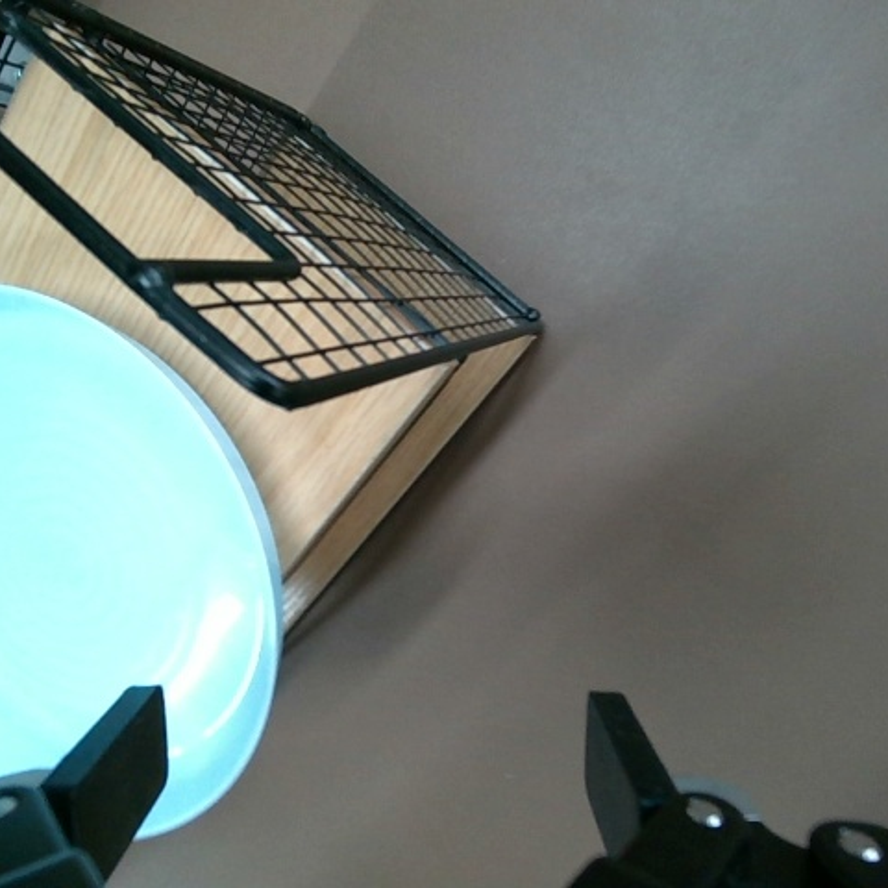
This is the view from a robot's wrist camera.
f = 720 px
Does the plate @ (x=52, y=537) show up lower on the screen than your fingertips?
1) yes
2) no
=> 2
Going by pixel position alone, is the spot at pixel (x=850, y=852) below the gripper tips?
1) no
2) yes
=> 2
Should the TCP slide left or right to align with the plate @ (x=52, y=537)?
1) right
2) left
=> 2
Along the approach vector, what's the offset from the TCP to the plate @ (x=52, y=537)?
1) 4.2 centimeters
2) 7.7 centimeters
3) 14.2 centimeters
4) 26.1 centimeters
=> 2
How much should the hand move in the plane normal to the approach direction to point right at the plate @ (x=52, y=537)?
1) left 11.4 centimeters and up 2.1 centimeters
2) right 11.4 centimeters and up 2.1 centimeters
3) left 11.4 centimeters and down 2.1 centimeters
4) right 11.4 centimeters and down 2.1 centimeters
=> 1
